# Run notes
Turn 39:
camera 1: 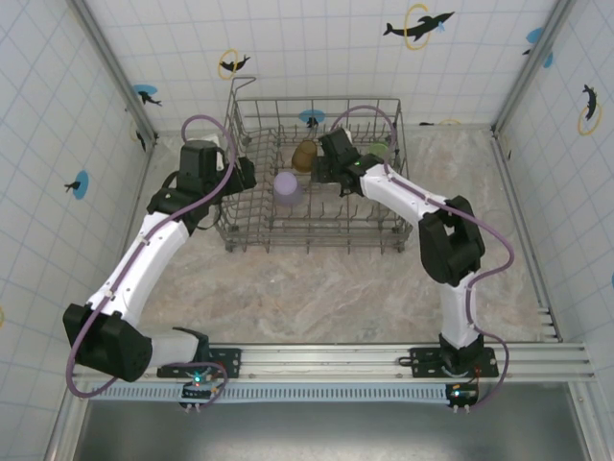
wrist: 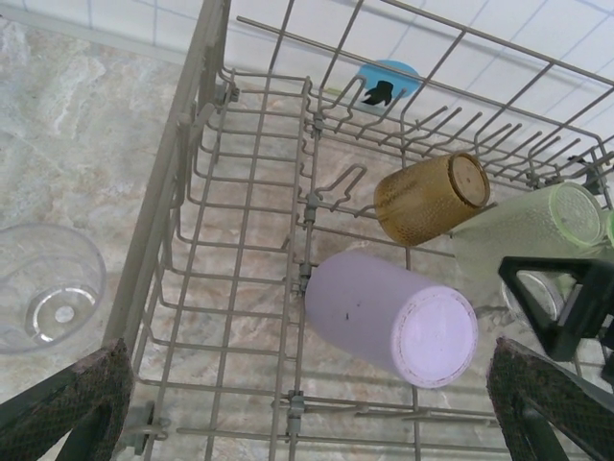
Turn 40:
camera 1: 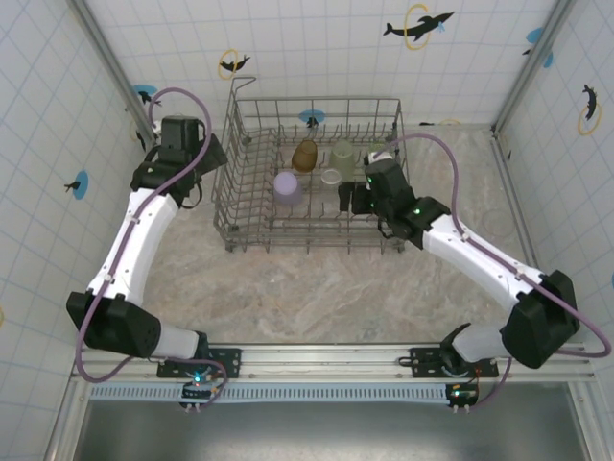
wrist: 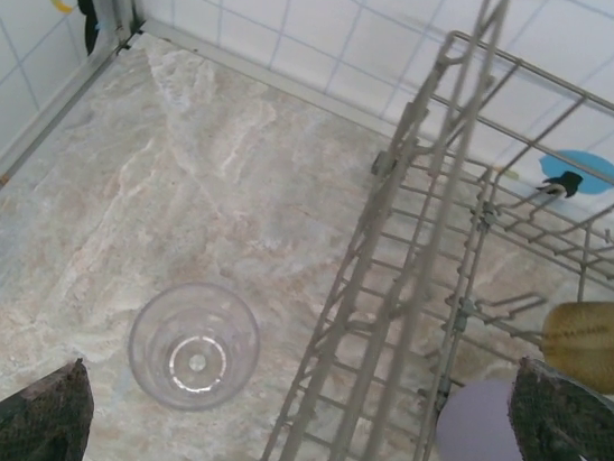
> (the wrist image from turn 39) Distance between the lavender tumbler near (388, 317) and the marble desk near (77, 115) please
Looks like 14.6 inches.
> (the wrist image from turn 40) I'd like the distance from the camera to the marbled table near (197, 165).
Estimated at 17.4 inches.
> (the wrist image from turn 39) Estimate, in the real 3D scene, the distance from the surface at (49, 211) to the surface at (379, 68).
It comes to 16.6 inches.
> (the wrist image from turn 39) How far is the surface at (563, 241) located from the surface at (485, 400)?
Roughly 7.3 inches.
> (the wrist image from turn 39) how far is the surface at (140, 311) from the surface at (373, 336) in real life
5.2 inches or so.
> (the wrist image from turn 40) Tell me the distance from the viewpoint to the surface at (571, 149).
It's about 19.3 inches away.
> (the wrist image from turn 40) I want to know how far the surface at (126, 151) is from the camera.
The camera is 17.1 inches from the surface at (126, 151).
